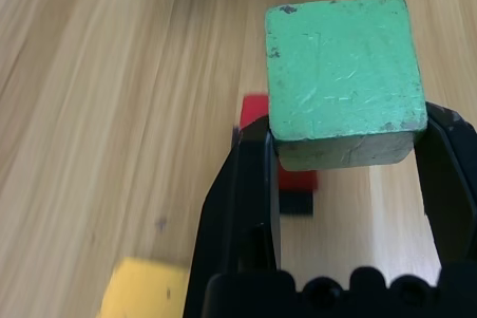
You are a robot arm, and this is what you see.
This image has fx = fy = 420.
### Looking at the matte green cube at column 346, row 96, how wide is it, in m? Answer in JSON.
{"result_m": 0.04}

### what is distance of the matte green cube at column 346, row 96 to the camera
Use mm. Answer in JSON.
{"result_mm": 114}

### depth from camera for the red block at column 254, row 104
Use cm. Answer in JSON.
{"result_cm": 22}

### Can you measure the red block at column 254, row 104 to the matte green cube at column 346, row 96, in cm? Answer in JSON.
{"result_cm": 11}

